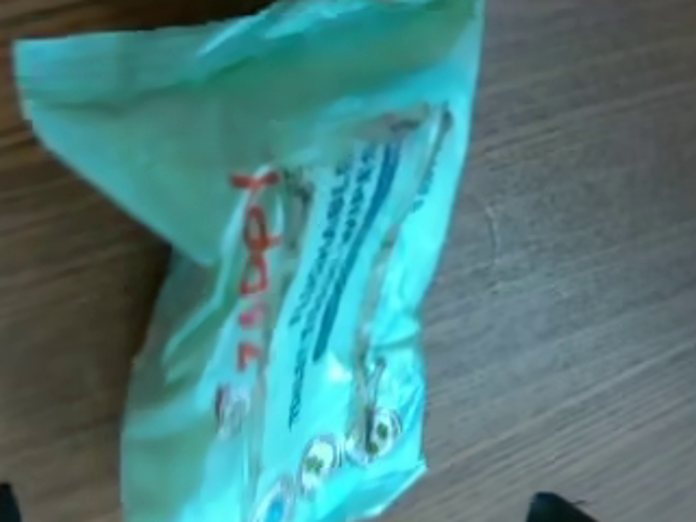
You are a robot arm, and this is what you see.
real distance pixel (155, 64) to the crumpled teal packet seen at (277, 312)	3.8 centimetres
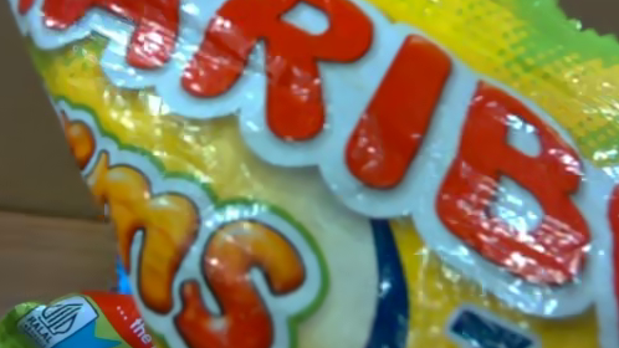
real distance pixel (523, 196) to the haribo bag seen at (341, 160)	2.5 centimetres
